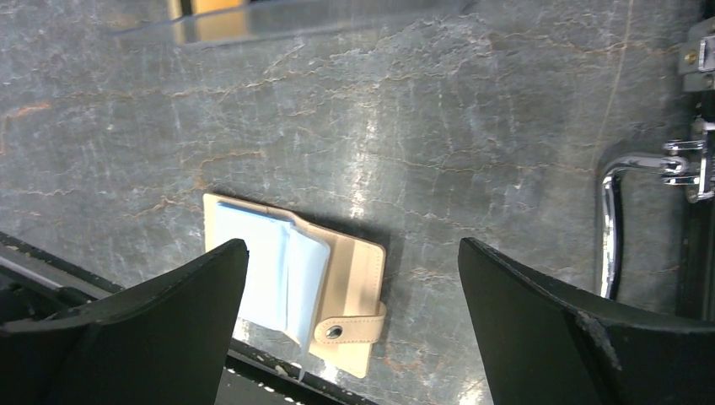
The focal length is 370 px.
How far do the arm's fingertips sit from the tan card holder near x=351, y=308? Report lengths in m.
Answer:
0.114 meters from the fingertips.
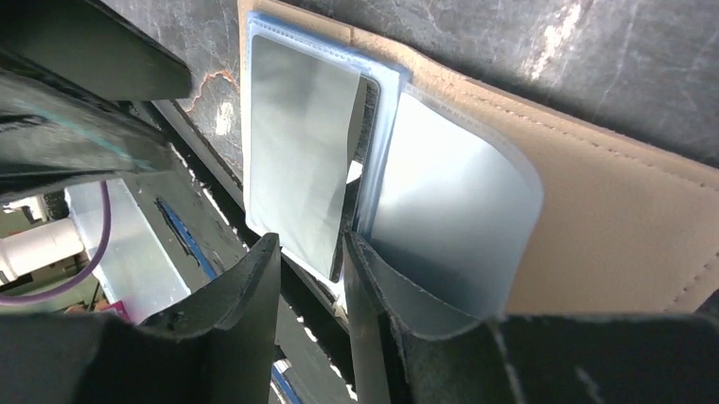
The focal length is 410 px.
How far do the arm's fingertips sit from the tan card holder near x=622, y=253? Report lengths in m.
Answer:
0.092 meters from the fingertips.
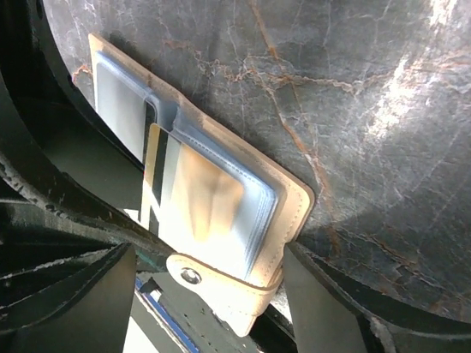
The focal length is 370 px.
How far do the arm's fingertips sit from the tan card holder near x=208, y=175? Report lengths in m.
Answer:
0.031 meters from the fingertips.
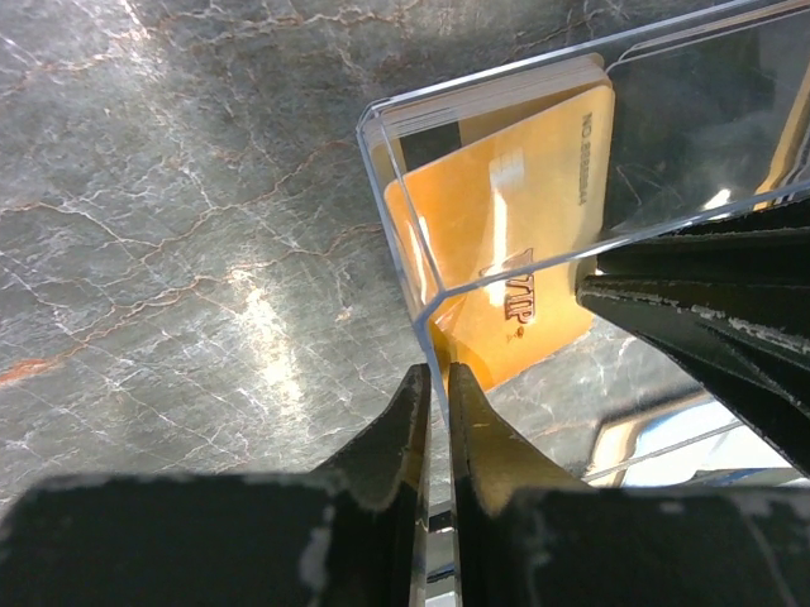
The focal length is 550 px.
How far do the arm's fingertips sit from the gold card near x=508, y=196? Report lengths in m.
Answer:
0.052 meters from the fingertips.
